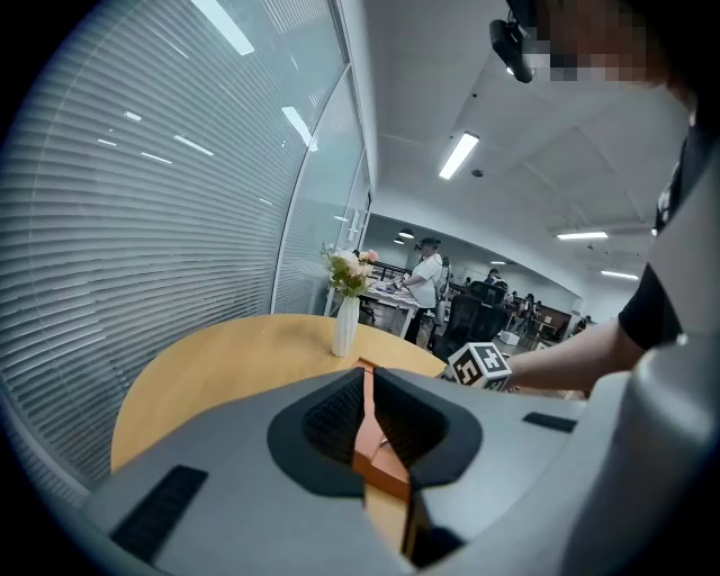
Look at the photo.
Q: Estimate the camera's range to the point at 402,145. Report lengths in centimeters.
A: 292.9 cm
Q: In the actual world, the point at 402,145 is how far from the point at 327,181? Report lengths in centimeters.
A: 300.5 cm
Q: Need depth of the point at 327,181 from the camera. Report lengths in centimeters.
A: 117.2 cm
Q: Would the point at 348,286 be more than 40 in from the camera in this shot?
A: Nope
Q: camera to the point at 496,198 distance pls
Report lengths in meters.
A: 3.364 m
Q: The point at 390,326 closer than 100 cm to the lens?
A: Nope
